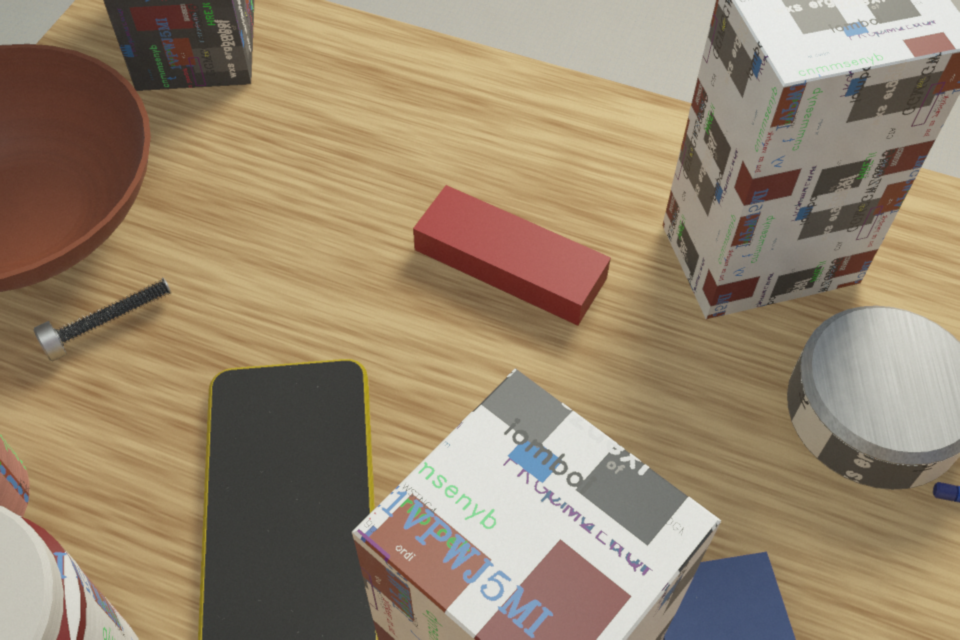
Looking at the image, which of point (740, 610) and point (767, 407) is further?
point (767, 407)

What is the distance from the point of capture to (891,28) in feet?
1.428

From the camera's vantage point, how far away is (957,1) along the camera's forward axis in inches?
75.64

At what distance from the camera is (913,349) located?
0.506 meters

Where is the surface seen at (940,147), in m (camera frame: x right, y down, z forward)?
(0.739, -0.277, 1.729)

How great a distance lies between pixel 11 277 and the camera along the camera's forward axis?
1.672 feet

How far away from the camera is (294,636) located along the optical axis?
45.7cm

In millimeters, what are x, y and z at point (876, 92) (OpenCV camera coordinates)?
(161, -92, 437)

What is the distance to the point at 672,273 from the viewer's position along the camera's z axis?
572 millimetres

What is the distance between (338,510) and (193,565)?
2.70 inches

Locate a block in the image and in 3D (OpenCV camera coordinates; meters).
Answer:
[511,254], at (0.016, -0.034, 0.555)

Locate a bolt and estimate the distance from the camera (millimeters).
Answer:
(94, 320), 538 millimeters

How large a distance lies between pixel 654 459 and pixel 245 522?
0.192m

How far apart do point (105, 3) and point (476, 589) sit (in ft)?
1.464

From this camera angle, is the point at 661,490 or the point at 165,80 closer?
the point at 661,490

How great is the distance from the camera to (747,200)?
476 millimetres

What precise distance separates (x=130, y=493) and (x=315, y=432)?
0.293 ft

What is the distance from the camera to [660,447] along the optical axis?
1.693ft
